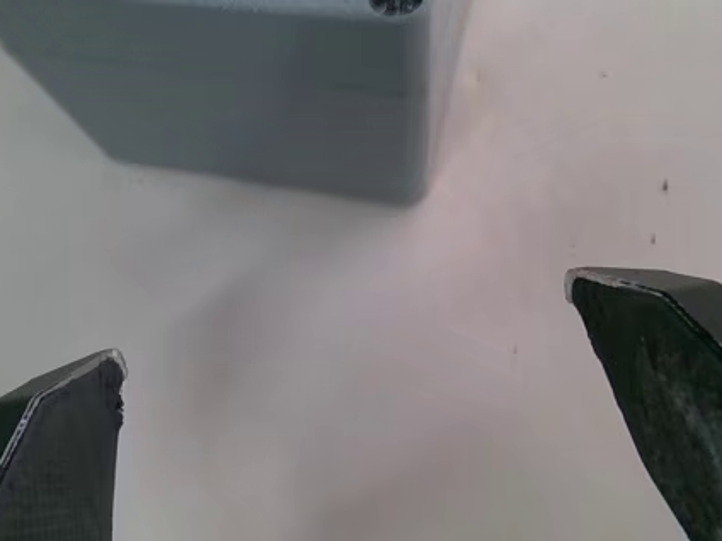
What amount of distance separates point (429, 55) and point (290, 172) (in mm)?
51

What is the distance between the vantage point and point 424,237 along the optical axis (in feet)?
0.486

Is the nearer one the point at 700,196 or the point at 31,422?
the point at 31,422

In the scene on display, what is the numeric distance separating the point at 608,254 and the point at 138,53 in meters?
0.100

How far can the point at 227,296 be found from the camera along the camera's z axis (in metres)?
0.145

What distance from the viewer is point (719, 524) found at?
74 mm

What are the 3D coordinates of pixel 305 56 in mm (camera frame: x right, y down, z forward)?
(-9, -34, 106)

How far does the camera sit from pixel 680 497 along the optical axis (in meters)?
0.081

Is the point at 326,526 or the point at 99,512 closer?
the point at 99,512

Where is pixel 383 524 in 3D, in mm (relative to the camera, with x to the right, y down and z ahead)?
(4, 48, 126)

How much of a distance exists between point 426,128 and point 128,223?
7.3 centimetres

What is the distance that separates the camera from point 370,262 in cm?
14.7

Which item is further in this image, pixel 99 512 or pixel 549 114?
pixel 549 114

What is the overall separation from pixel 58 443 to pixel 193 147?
0.085 metres

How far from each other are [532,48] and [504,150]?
0.027 metres

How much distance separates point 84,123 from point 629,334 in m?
0.118

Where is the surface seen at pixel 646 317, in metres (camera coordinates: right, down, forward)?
(0.035, 0.006, 0.087)

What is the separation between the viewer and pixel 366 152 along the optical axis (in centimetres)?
13.4

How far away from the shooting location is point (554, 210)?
14.8 centimetres

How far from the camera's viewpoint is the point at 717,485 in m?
0.074

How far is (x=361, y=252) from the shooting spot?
148 millimetres
